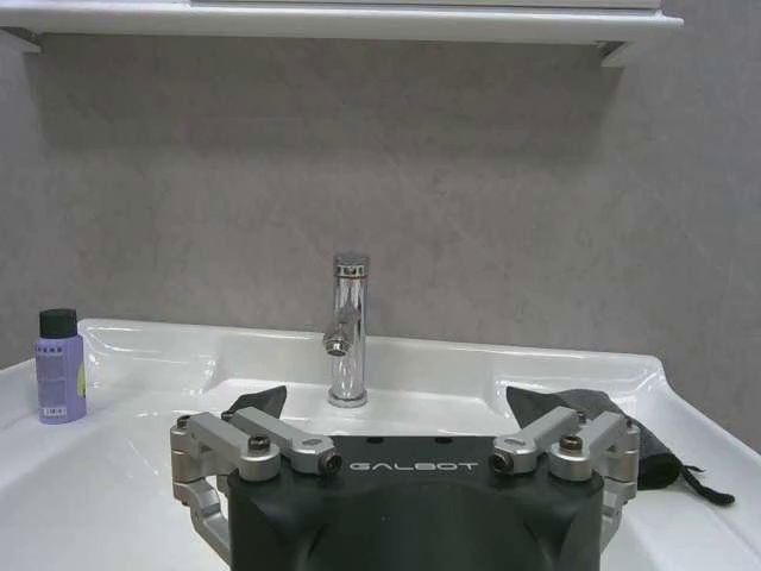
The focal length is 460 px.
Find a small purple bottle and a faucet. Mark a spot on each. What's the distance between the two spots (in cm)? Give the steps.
Small purple bottle: pixel (60, 347), depth ~ 47.0 cm
Faucet: pixel (341, 339), depth ~ 44.7 cm
Gap across the image ~ 29.1 cm
Depth gap = 47.0 - 44.7 = 2.3 cm
Distance = sqrt(gap across the image**2 + depth gap**2) = sqrt(29.1**2 + 2.3**2) = 29.2 cm
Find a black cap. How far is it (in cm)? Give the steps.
Position in the image: (56, 321)
Opposite edges: (58, 308), (58, 338)
Apparent span = 338 - 308 = 30 px
Actual span ~ 3.1 cm
Distance from the camera = focal length * actual span / apparent span = 460 * 3.1 / 30 = 47.5 cm
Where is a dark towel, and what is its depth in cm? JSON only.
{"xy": [661, 469], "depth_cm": 40.8}
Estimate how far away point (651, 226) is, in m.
0.566
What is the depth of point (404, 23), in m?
0.454
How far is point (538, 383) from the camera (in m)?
0.573
